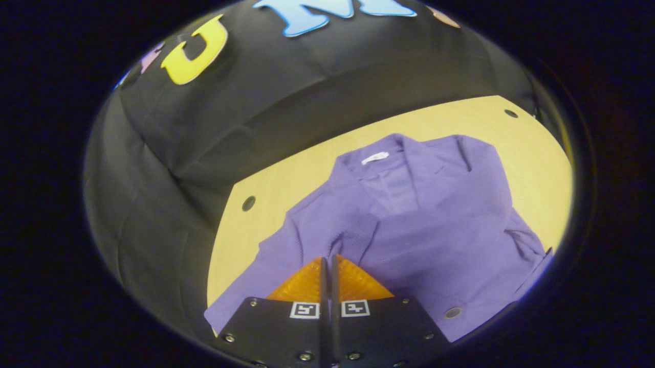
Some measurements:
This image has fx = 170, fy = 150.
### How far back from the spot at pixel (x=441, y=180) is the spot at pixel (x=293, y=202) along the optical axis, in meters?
0.158

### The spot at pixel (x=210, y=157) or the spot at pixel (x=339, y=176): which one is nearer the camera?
spot at pixel (x=339, y=176)

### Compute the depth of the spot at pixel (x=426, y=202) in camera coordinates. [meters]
0.202

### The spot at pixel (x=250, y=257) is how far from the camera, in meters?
0.321

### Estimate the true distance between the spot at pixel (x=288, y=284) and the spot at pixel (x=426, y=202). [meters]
0.205

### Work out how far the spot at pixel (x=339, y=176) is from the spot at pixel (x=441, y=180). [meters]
0.187

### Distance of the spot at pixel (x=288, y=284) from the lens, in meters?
0.094

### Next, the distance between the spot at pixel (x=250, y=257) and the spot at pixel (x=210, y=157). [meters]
0.473

